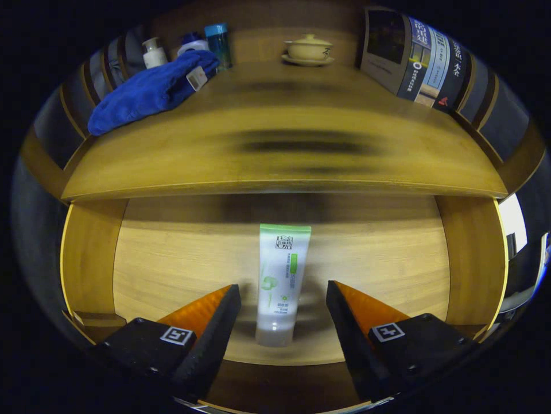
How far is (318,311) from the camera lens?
168 millimetres

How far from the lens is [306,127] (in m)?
0.128

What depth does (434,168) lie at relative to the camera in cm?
10.3

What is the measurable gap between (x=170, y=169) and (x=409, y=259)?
0.279 metres

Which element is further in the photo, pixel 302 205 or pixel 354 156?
pixel 302 205

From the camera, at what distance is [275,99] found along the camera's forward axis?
0.511ft

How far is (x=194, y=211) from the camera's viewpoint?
232 mm

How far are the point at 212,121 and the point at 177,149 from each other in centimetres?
4.3

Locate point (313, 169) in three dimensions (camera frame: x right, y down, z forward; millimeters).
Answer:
(22, -25, 107)

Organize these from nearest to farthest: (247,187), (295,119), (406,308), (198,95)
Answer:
(247,187) → (295,119) → (406,308) → (198,95)

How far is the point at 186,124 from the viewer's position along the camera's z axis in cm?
14.8

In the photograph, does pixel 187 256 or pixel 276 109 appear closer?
pixel 276 109

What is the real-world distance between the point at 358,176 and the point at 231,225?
16.2 cm

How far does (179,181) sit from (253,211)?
124 mm

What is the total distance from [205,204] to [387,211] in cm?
24.2

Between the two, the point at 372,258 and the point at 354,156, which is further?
the point at 372,258

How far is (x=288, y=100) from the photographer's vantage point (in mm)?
153

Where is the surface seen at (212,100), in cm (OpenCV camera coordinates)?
(-7.1, -13.6, 16.9)

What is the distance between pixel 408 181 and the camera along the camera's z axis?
0.322 feet

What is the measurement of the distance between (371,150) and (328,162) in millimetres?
36

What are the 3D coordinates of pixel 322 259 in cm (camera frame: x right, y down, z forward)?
(5.2, 6.6, 19.5)

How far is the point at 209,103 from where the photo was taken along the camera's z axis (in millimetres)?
166

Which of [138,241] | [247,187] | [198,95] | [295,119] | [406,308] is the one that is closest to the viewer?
[247,187]
